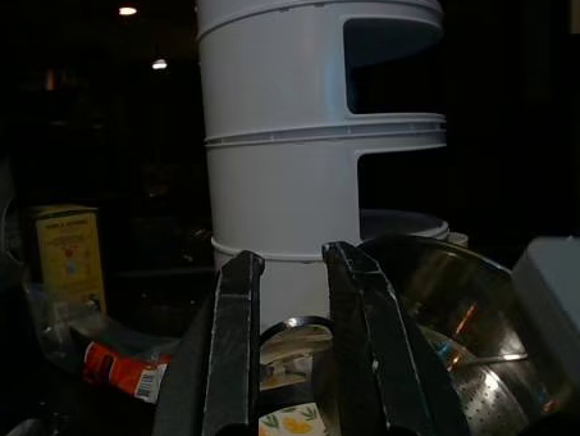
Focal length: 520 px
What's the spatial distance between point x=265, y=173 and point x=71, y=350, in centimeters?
23.4cm
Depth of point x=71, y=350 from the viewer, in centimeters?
45.5cm
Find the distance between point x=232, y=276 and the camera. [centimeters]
9.6cm
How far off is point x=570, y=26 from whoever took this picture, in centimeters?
68.0cm
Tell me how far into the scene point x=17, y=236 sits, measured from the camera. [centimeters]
47.7cm
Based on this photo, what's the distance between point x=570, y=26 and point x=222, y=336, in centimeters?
75.3cm
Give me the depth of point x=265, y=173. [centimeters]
43.7cm
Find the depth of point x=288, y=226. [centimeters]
43.3cm
